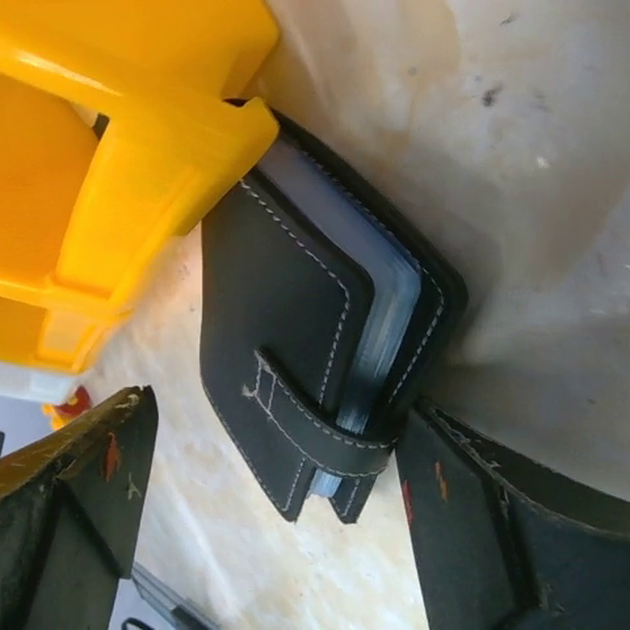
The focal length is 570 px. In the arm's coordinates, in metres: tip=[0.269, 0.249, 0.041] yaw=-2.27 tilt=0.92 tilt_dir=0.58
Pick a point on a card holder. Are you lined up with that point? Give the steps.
Card holder: at (286, 288)
Spot straight below the gripper: (270, 397)
Offset right in the picture ~ 0.007 m
Offset up in the picture ~ 0.038 m
Picture right, in the arm's axes = (cos(yaw), sin(yaw)) = (cos(-2.27), sin(-2.27)) = (-0.644, -0.765)
Picture up, in the arm's axes = (-sin(yaw), cos(yaw)) = (0.765, -0.644)
Move = offset right * picture right + offset up * picture up = 0.007 * (-0.644, -0.765) + 0.038 * (0.765, -0.644) = (0.025, -0.030) m
Target = tip + move = (0.269, 0.249) + (0.025, -0.030) = (0.294, 0.219) m
Length of the move = sqrt(0.025**2 + (-0.030)**2) = 0.039 m
Lined up (within 0.02 m)? 0.039 >= 0.02, so no
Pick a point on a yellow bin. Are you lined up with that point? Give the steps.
Yellow bin: at (32, 213)
Spot straight below the gripper: (270, 397)
Offset right in the picture ~ -0.095 m
Offset up in the picture ~ 0.023 m
Picture right, in the arm's axes = (cos(yaw), sin(yaw)) = (cos(-2.27), sin(-2.27)) = (-0.644, -0.765)
Picture up, in the arm's axes = (-sin(yaw), cos(yaw)) = (0.765, -0.644)
Move = offset right * picture right + offset up * picture up = -0.095 * (-0.644, -0.765) + 0.023 * (0.765, -0.644) = (0.079, 0.058) m
Target = tip + move = (0.269, 0.249) + (0.079, 0.058) = (0.348, 0.307) m
Length of the move = sqrt(0.079**2 + 0.058**2) = 0.098 m
Lined up (within 0.02 m)? 0.098 >= 0.02, so no
